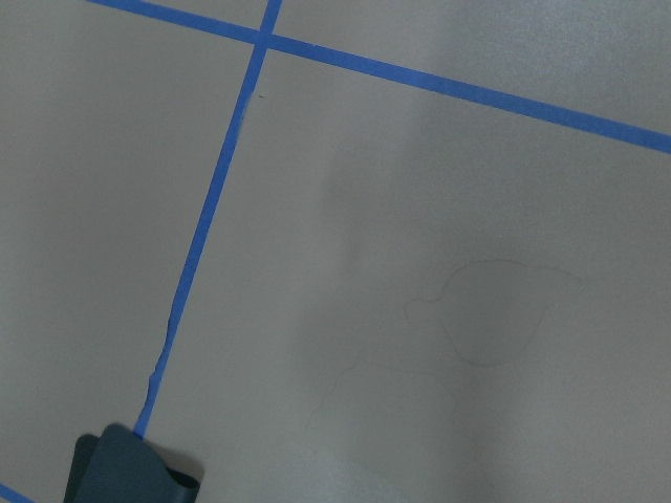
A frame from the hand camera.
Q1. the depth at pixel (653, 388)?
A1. 28.6 centimeters

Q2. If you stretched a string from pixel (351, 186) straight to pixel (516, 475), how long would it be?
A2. 21.3 centimeters

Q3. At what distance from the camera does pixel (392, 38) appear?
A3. 31.9 centimeters

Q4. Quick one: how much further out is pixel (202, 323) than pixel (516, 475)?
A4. 4.7 centimeters

